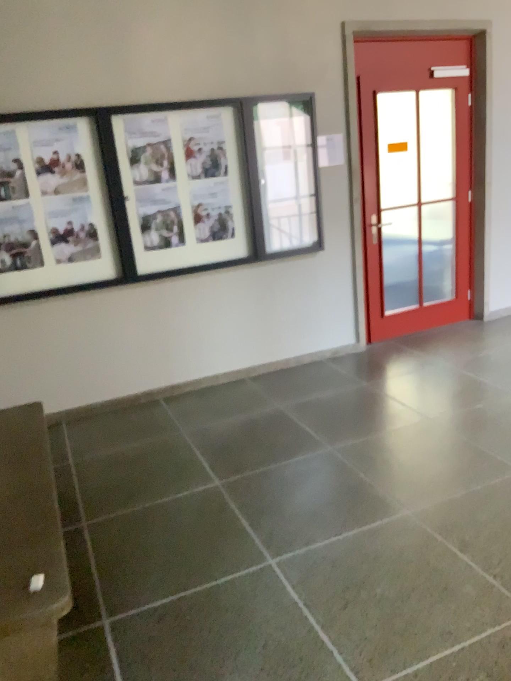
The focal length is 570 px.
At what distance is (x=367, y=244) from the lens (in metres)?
4.66

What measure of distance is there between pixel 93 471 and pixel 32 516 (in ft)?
3.83

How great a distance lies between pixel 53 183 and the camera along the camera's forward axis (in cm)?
362

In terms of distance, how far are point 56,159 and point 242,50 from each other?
4.78ft

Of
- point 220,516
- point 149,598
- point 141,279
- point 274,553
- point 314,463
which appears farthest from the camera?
point 141,279

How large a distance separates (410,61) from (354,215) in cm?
124

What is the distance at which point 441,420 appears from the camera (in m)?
3.38

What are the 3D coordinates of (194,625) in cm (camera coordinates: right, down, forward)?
(-22, 105, 206)

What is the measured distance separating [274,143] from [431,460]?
8.08ft

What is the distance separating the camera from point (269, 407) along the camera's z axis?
3.83 metres

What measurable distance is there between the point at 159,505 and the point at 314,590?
3.13 feet

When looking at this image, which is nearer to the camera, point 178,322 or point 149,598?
point 149,598

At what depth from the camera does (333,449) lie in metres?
3.19

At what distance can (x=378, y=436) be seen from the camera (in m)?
3.29

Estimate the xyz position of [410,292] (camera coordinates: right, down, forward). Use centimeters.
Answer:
(136, -35, 500)

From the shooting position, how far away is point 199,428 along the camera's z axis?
3596 mm

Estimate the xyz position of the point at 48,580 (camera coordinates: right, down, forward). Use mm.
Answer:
(-618, 739, 1714)

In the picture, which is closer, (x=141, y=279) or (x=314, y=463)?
(x=314, y=463)

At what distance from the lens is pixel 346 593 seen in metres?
2.13

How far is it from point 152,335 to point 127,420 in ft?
2.16

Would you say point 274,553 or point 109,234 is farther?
point 109,234

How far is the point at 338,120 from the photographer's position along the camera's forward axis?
4.25 meters

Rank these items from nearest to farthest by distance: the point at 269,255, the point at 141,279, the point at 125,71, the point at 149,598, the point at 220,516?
the point at 149,598 < the point at 220,516 < the point at 125,71 < the point at 141,279 < the point at 269,255
